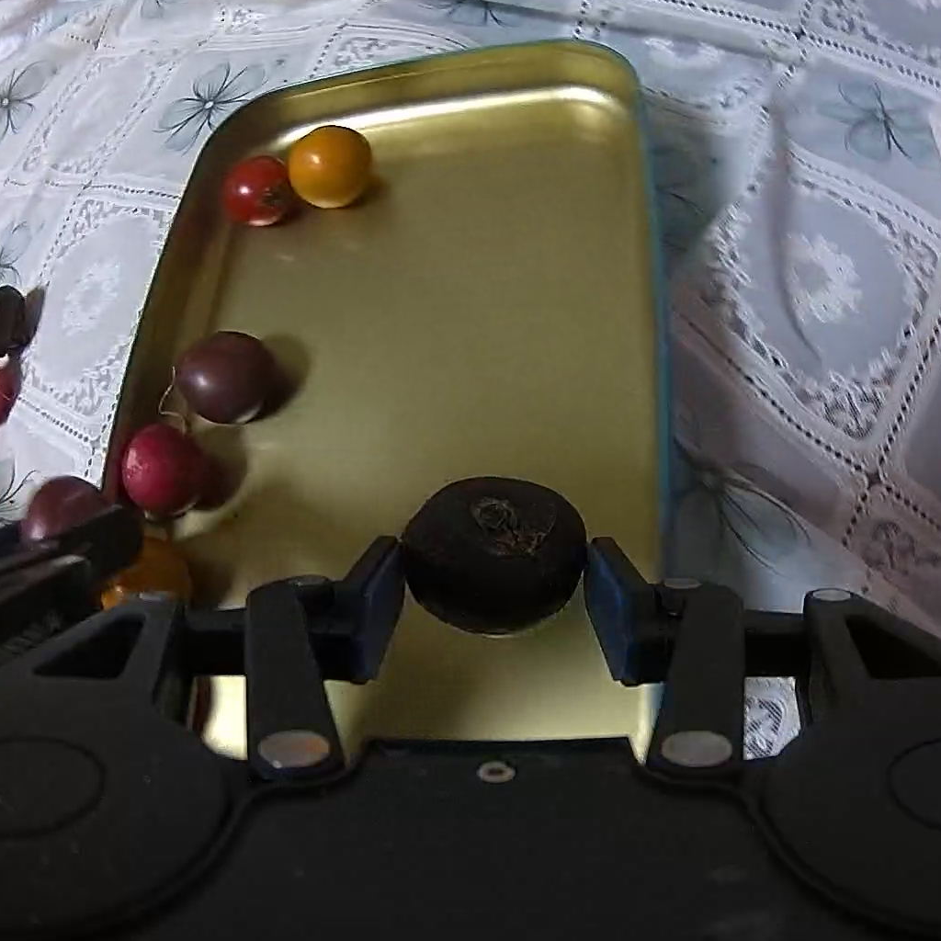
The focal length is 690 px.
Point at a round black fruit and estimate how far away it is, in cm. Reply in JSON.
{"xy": [494, 566], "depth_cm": 12.9}
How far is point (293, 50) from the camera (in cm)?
36.5
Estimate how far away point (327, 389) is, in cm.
27.1
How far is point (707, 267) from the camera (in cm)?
25.8
